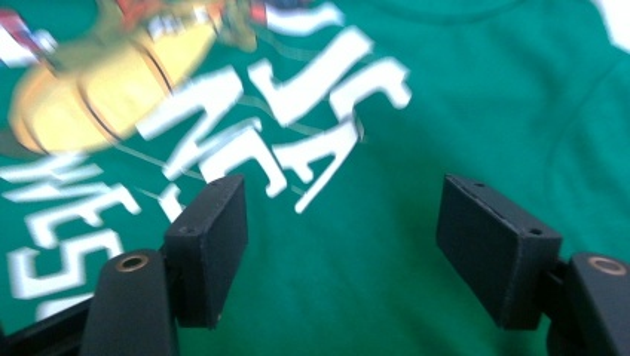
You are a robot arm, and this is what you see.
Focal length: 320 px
distance camera to the shirt at (x=461, y=95):
15.4 centimetres
the spot at (x=621, y=171) depth estimate:
13.5 centimetres
farther target (the spot at (x=101, y=113), the spot at (x=314, y=224)):
the spot at (x=101, y=113)
camera range to the lettering at (x=297, y=111):
15.0 centimetres
